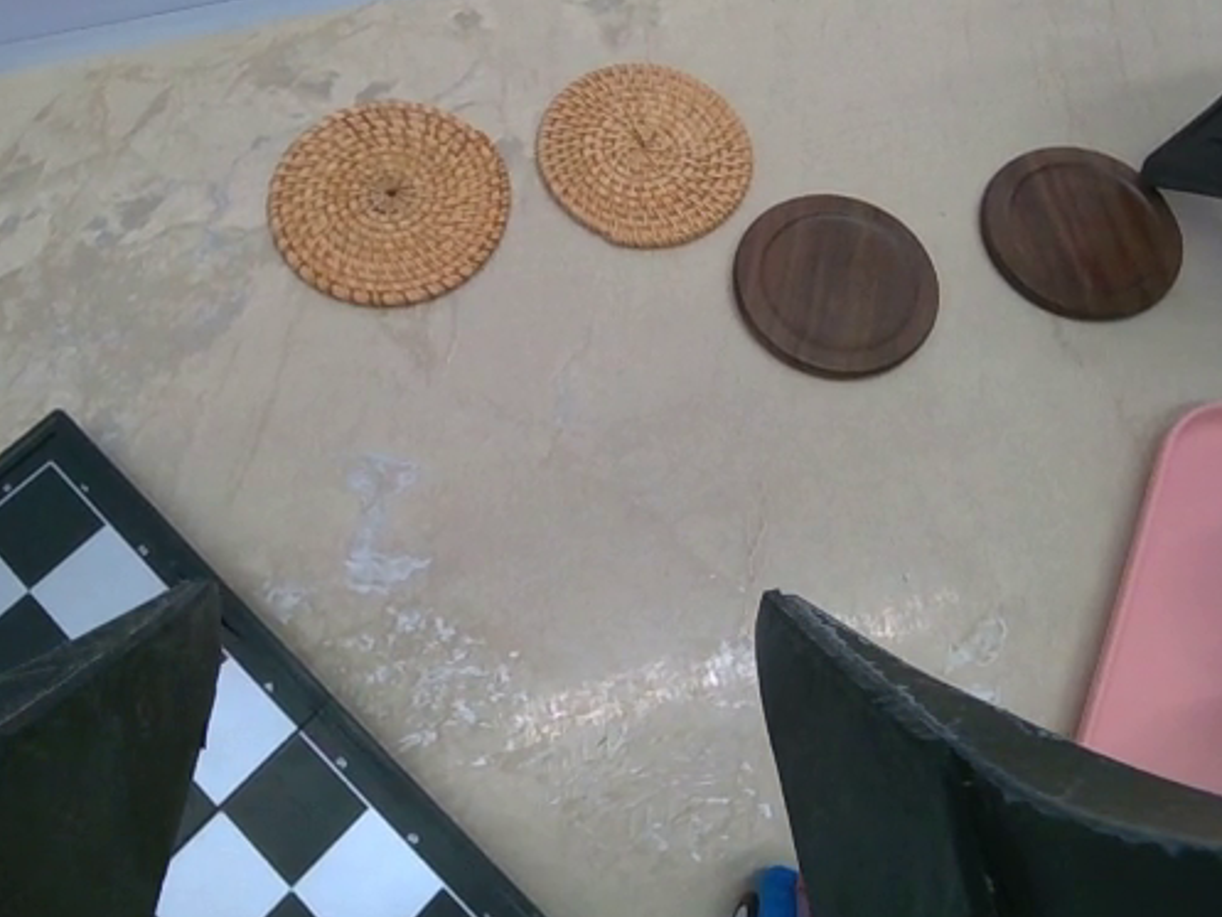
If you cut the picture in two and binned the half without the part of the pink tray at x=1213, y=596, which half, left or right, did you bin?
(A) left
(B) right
(A) left
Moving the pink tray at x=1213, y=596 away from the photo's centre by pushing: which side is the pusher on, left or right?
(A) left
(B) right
(A) left
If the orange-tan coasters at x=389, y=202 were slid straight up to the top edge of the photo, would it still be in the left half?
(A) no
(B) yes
(B) yes
